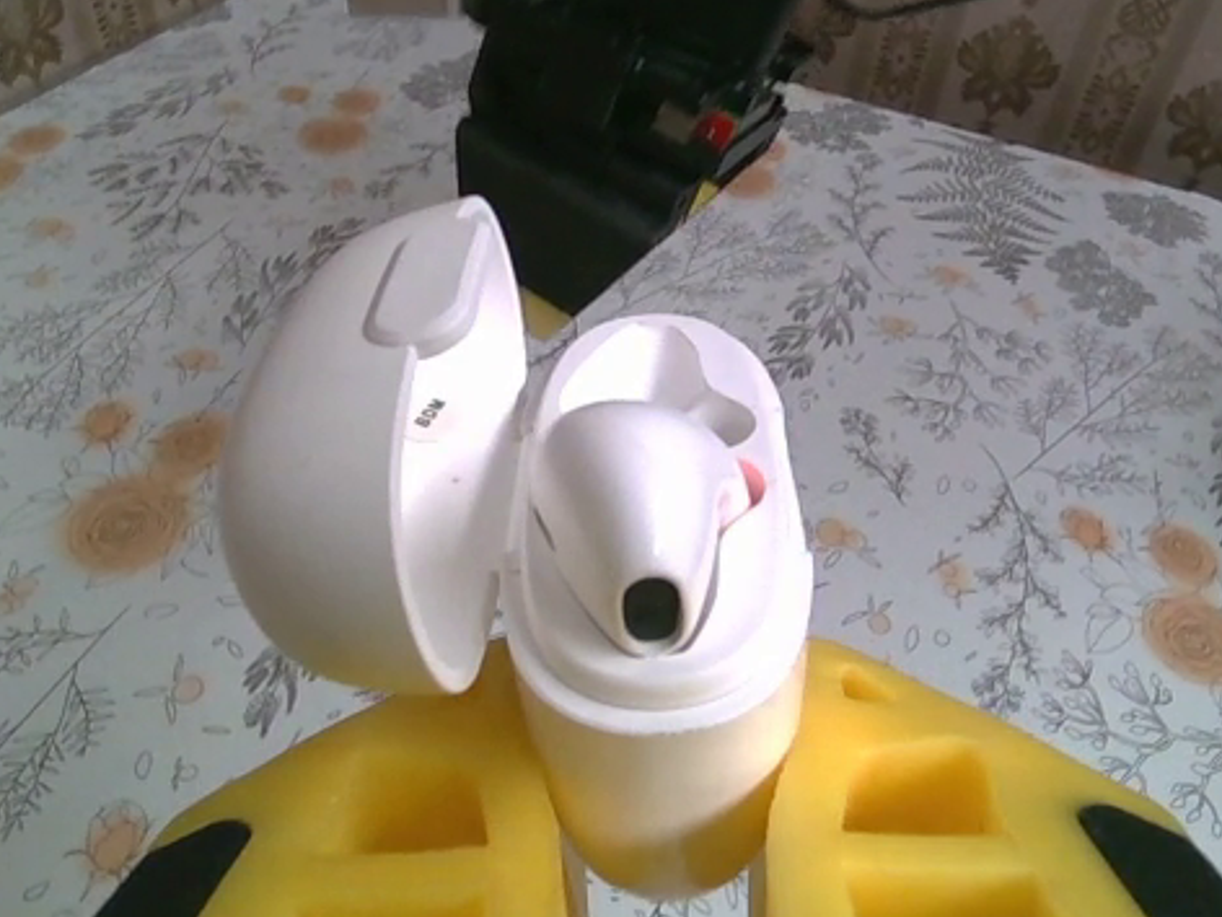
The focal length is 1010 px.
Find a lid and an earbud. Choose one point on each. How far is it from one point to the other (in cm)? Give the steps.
Lid: pixel (371, 452), depth: about 5.6 cm
Earbud: pixel (638, 490), depth: about 5.9 cm
Gap across the image: about 1.5 cm
Depth gap = 5.9 - 5.6 = 0.3 cm
Total distance = sqrt(gap across the image^2 + depth gap^2) = sqrt(1.5^2 + 0.3^2) = 1.5 cm
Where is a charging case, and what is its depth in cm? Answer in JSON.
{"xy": [379, 516], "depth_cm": 5.4}
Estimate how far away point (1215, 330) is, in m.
0.519
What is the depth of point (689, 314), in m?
0.491
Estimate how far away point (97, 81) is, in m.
0.611
